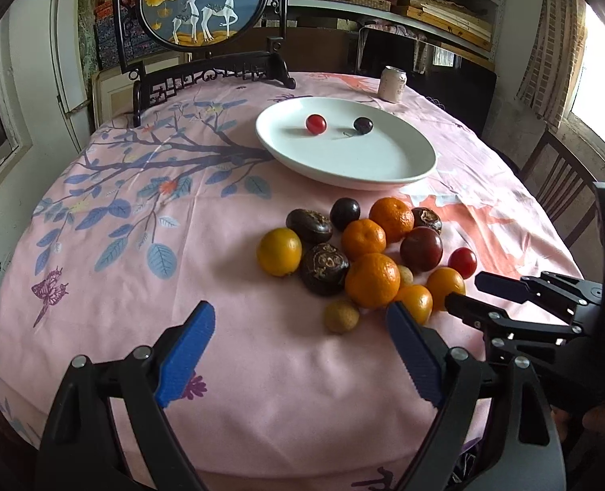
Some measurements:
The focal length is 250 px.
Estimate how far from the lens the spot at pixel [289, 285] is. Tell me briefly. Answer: Depth: 19.1 cm.
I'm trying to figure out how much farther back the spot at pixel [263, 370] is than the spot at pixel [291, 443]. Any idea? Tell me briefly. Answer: The gap is 3.6 cm.
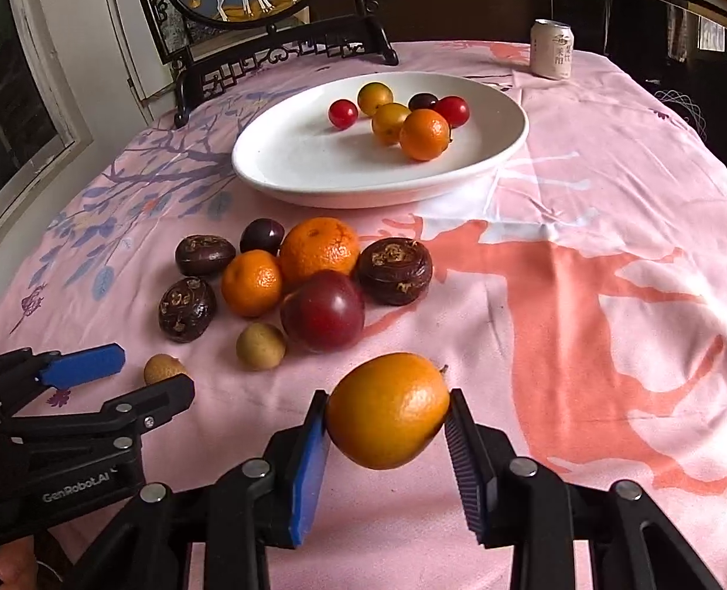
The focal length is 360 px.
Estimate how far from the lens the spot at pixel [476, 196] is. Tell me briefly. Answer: Depth: 23.7 cm.
